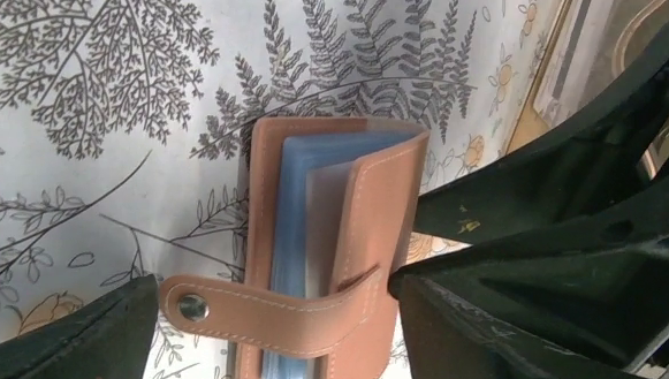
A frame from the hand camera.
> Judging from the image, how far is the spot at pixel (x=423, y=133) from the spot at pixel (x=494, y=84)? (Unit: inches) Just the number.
4.2
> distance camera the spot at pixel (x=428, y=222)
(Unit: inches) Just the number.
8.8
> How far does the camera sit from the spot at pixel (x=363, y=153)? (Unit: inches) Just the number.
6.3
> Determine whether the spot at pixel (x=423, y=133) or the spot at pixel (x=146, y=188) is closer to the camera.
spot at pixel (x=146, y=188)
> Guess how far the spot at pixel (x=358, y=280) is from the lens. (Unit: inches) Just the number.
6.2
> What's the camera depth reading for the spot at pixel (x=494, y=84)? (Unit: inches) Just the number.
10.7
